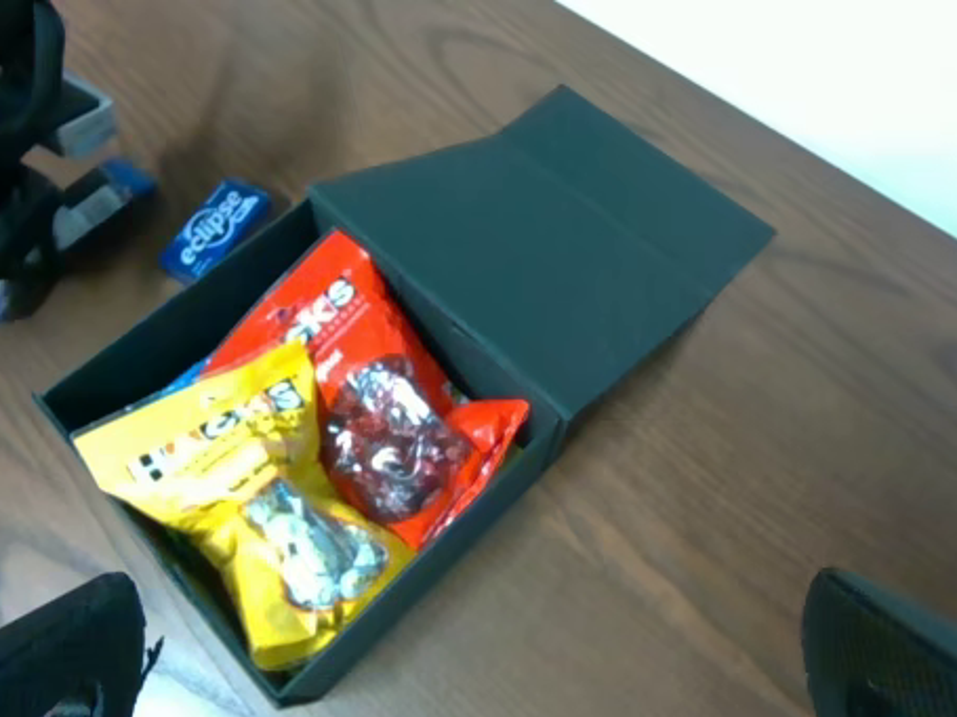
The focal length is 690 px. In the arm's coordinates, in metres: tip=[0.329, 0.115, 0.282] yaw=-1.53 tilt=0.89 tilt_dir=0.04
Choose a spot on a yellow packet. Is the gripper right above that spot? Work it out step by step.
Yellow packet: pixel (205, 455)
Going straight down, the gripper lands at: (463, 691)
Offset right in the image ≈ -0.120 m
Offset up in the image ≈ 0.095 m
Image right, in the arm's axes = (cos(yaw), sin(yaw)) = (cos(-1.53), sin(-1.53)) = (0.041, -0.999)
Image up, in the arm's axes = (-sin(yaw), cos(yaw)) = (0.999, 0.041)
Move = offset right × image right + offset up × image up = -0.120 × (0.041, -0.999) + 0.095 × (0.999, 0.041) = (0.090, 0.124) m
New position = tip + move = (0.329, 0.115) + (0.090, 0.124) = (0.419, 0.239) m
Distance to move = √(0.090² + 0.124²) = 0.153 m
Lined up (within 0.02 m)? 0.153 ≥ 0.02, so no
